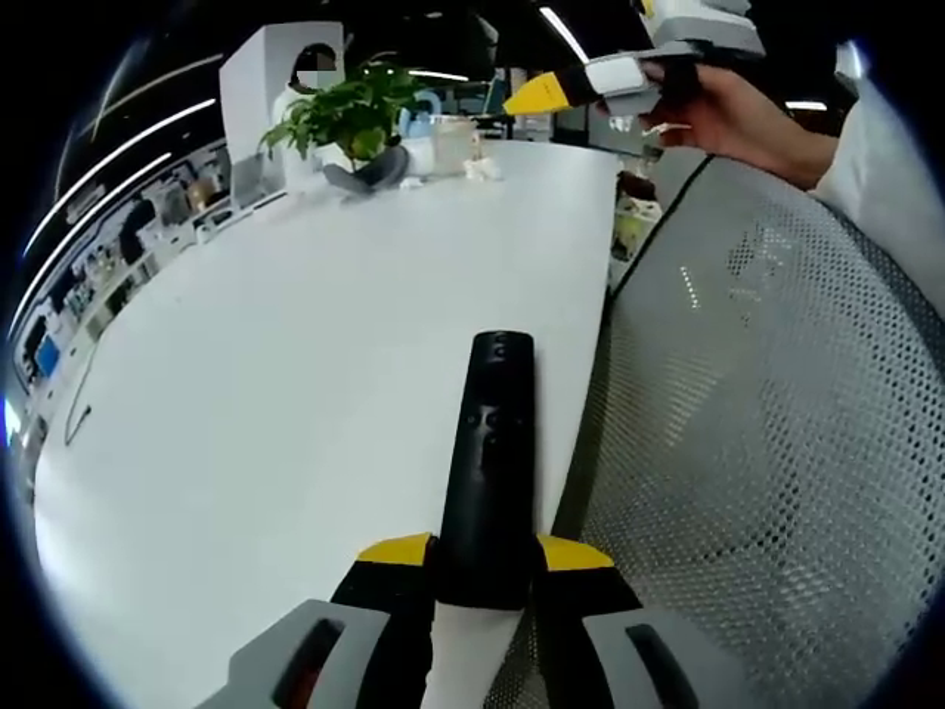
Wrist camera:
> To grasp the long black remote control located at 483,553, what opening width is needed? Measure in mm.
Close to 32 millimetres.
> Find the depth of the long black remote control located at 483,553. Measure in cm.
Maybe 9.6 centimetres.
